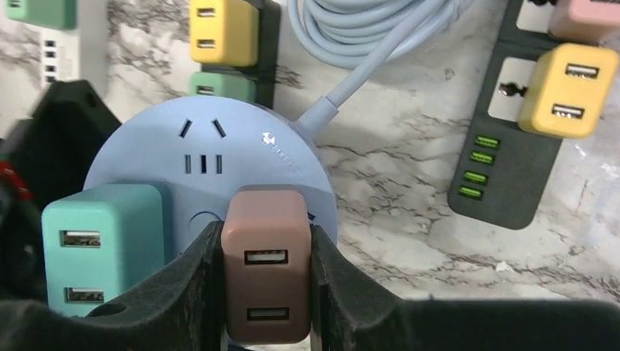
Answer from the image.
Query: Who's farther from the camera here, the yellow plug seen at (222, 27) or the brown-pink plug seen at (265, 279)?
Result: the yellow plug
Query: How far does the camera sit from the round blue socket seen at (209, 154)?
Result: 15.5 cm
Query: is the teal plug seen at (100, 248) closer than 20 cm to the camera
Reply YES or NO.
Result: YES
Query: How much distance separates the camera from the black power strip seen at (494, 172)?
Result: 24.2 cm
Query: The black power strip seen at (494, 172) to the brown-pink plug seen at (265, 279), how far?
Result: 17.9 cm
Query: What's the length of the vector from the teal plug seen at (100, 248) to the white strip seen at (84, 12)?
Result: 30.3 cm
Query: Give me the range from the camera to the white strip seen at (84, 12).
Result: 33.2 cm
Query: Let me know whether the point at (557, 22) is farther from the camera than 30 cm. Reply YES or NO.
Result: NO
